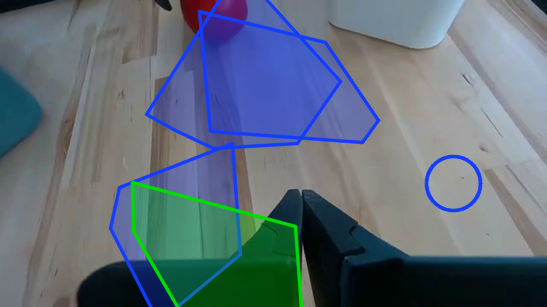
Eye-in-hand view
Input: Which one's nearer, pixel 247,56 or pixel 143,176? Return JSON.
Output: {"answer": "pixel 143,176"}
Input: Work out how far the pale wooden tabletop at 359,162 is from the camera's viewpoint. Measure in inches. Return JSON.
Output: {"answer_in": 9}
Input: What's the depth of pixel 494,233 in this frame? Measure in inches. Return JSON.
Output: {"answer_in": 7}
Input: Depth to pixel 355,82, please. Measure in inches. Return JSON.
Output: {"answer_in": 10}
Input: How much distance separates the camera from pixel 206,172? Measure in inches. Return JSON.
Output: {"answer_in": 9}
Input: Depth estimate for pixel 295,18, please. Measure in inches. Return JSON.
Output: {"answer_in": 13}
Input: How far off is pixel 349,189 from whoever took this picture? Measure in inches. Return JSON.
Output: {"answer_in": 8}
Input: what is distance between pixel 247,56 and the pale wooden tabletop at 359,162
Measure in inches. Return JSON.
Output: {"answer_in": 7}
